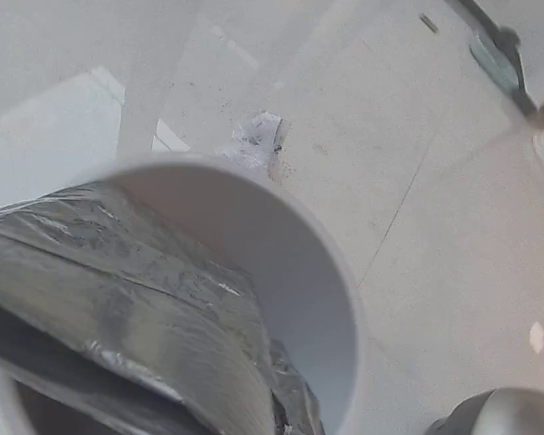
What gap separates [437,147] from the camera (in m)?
0.94

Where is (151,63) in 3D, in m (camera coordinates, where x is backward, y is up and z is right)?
(-0.578, 0.278, -0.211)

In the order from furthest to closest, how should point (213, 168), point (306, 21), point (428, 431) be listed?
point (306, 21) > point (428, 431) > point (213, 168)

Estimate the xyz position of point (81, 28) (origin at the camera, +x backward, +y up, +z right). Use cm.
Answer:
(-54.3, 35.0, -33.7)

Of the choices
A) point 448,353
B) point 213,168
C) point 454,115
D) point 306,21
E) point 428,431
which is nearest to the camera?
point 213,168

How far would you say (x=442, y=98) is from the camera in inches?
44.75

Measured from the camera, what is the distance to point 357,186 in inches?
26.97

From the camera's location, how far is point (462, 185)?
922 millimetres

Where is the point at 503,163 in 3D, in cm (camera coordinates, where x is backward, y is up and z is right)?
(-118.9, 22.6, 88.5)

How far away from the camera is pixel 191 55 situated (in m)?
0.63

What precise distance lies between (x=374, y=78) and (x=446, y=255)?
53.2cm

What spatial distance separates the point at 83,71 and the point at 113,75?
48 mm

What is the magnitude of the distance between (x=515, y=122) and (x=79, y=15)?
192.2 centimetres

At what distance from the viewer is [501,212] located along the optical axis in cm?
99.3

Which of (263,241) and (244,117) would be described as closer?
(263,241)

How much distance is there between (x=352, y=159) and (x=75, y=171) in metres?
0.52

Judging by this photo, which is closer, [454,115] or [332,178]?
[332,178]

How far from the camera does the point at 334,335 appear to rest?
243 millimetres

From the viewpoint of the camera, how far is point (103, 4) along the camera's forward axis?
23.37 inches

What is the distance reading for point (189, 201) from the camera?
242 millimetres

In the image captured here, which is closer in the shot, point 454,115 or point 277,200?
point 277,200

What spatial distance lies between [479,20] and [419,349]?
305.9 centimetres

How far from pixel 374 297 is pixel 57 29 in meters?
0.73
